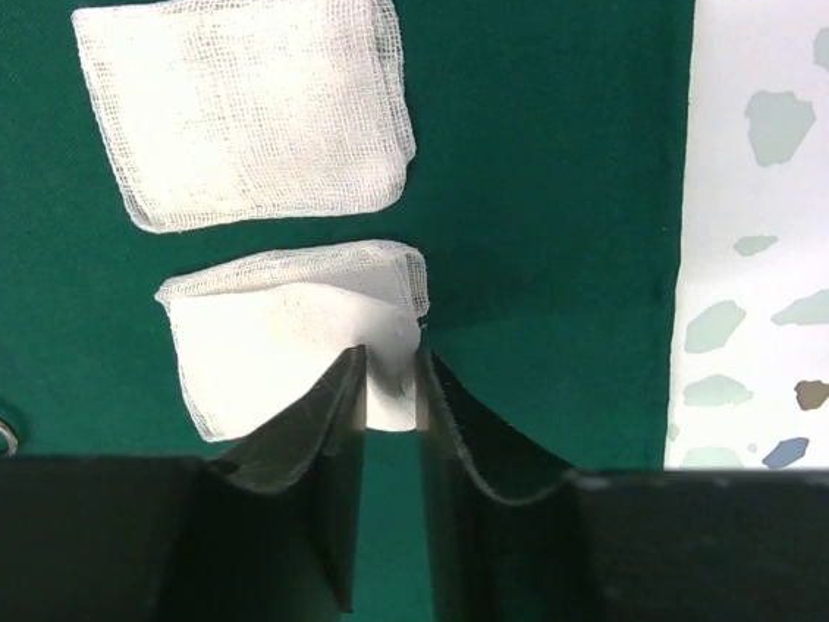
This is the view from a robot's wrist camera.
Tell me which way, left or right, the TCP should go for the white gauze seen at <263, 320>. left
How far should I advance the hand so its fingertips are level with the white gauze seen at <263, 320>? 0.013 meters
